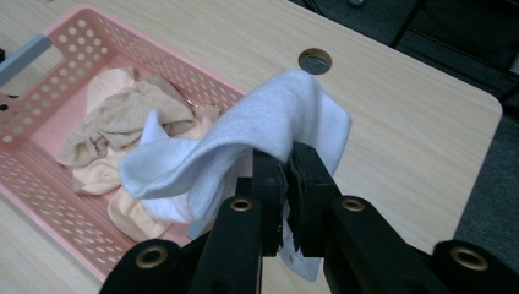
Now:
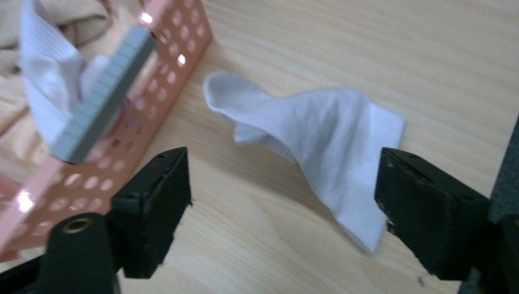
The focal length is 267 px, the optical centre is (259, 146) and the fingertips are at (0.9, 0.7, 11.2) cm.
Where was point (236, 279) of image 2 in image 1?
out of view
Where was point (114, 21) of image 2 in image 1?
[197, 123]
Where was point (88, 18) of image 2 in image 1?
[181, 121]
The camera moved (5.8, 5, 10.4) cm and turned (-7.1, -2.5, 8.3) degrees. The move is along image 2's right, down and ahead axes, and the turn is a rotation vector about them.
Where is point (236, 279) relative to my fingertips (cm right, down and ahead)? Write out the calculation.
Same point in image 1: out of view, so can't triangulate
Depth by eye ≈ 18.0 cm
Right of the camera = (x - centre x) · depth / focal length = (236 - 259) · 18.0 / 267 = -1.6 cm
Down from the camera = (y - centre y) · depth / focal length = (279 - 146) · 18.0 / 267 = 9.0 cm
Offset = (right, down, depth) - fingertips = (-1.6, 9.0, 18.0) - (0.9, 0.7, 11.2) = (-2.5, 8.3, 6.8) cm
Between the fingers? no
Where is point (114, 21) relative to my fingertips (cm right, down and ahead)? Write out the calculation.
Same point in image 1: (197, 123)
Lens distortion: small
Without the rotation = (197, 123) rotated by (7.1, 2.5, -8.3) degrees = (203, 98)
Parallax in x = 203 - 114 = 89 px
Pixels from centre = 203 - 259 = -56 px
Depth = (focal length · move right - pixels from centre · move ahead) / parallax = (267 · 5.8 - (-56) · 10.4) / 89 = (1548.6 - (-582.4)) / 89 = 2131 / 89 = 23.9 cm
Right of the camera ≈ -13.1 cm
Down from the camera ≈ -11.3 cm
Offset = (right, down, depth) - fingertips = (-13.1, -11.3, 23.9) - (0.9, 0.7, 11.2) = (-14.0, -12.0, 12.7) cm
Between the fingers? no
